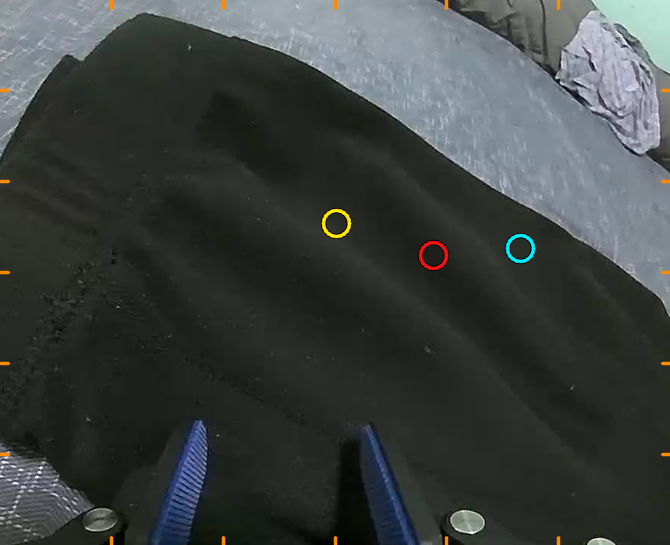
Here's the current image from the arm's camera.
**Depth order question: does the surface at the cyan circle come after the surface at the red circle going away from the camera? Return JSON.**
{"estimate": true}

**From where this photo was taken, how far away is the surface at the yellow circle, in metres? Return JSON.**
{"estimate_m": 0.174}

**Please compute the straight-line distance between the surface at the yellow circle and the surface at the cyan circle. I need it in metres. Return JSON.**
{"estimate_m": 0.113}

